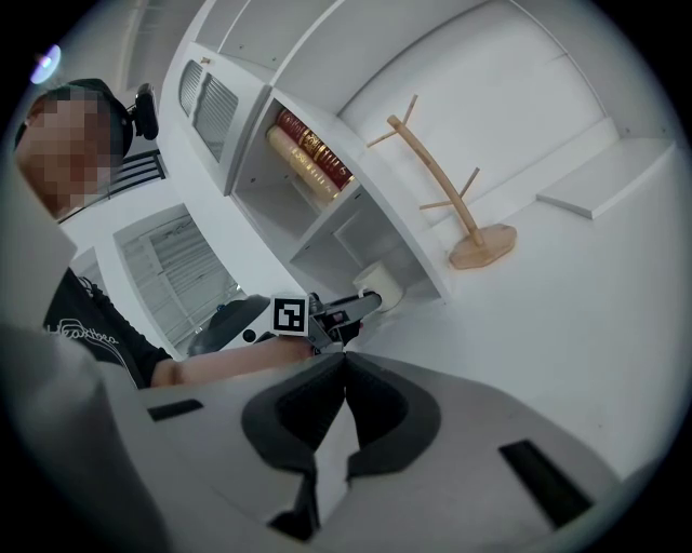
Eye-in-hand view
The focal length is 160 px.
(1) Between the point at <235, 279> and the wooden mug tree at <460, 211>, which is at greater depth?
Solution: point at <235, 279>
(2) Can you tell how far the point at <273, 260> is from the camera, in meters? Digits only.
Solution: 0.805
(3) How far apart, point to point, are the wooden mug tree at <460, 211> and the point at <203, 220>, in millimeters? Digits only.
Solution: 1561
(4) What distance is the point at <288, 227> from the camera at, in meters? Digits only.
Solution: 0.414
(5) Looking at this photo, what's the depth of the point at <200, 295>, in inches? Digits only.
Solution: 122.1
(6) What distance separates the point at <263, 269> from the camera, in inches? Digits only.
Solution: 35.3
